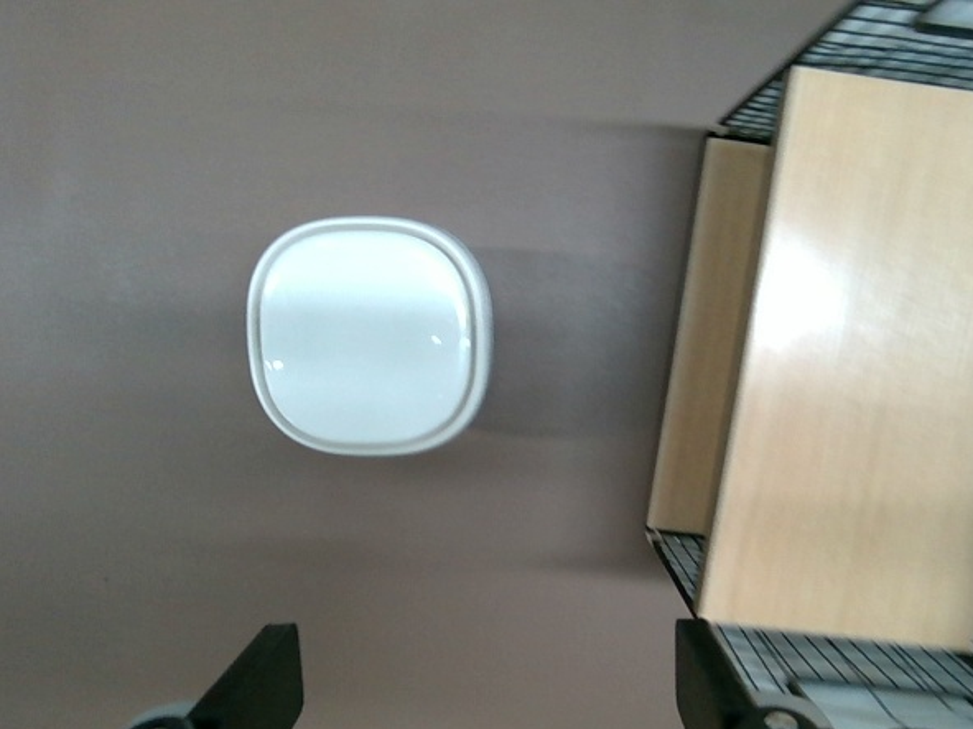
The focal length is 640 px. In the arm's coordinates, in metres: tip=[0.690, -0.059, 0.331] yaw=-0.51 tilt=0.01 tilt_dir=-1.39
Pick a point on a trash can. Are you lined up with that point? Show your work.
Trash can: pixel (371, 333)
Going straight down, the gripper lands at: (520, 406)
Error right in the picture ≈ -0.077 m
Error up in the picture ≈ 0.064 m
Picture right, in the arm's axes = (cos(yaw), sin(yaw)) = (cos(-0.51), sin(-0.51)) = (0.873, -0.488)
Picture up, in the arm's axes = (-sin(yaw), cos(yaw)) = (0.488, 0.873)
Move = error right · picture right + error up · picture up = -0.077 · (0.873, -0.488) + 0.064 · (0.488, 0.873) = (-0.036, 0.093) m
Target = tip + move = (0.690, -0.059) + (-0.036, 0.093) = (0.654, 0.034) m
Length of the move = √((-0.036)² + 0.093²) = 0.100 m
Lined up (within 0.02 m)? 0.100 ≥ 0.02, so no
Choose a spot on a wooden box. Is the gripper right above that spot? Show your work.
Wooden box: pixel (855, 364)
Going straight down, the gripper lands at: (520, 406)
Error right in the picture ≈ 0.175 m
Error up in the picture ≈ 0.043 m
Picture right, in the arm's axes = (cos(yaw), sin(yaw)) = (cos(-0.51), sin(-0.51)) = (0.873, -0.488)
Picture up, in the arm's axes = (-sin(yaw), cos(yaw)) = (0.488, 0.873)
Move = error right · picture right + error up · picture up = 0.175 · (0.873, -0.488) + 0.043 · (0.488, 0.873) = (0.174, -0.048) m
Target = tip + move = (0.690, -0.059) + (0.174, -0.048) = (0.864, -0.107) m
Length of the move = √(0.174² + (-0.048)²) = 0.180 m
Lined up (within 0.02 m)? 0.180 ≥ 0.02, so no
